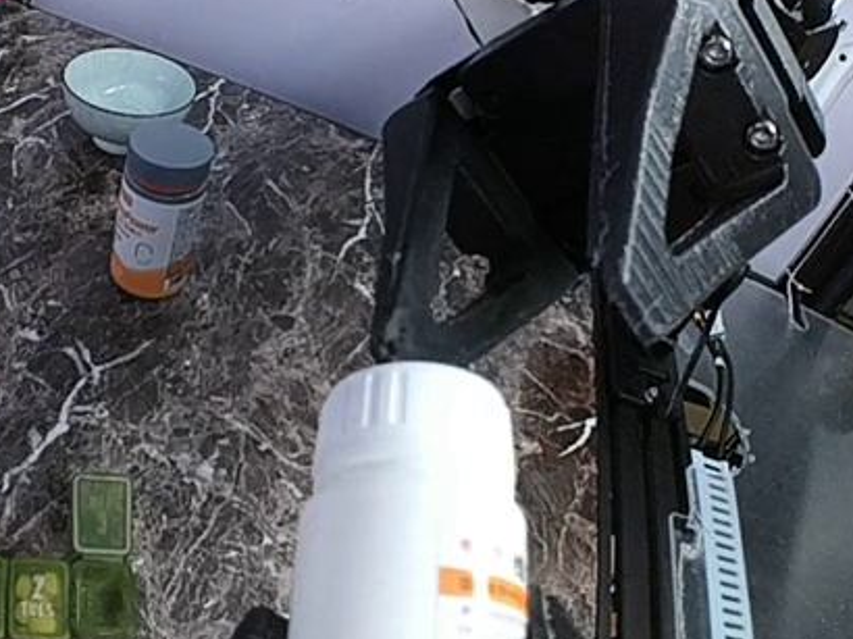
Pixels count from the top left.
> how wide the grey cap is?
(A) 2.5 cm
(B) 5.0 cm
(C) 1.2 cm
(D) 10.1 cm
B
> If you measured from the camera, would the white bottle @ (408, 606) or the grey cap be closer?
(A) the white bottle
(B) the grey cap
A
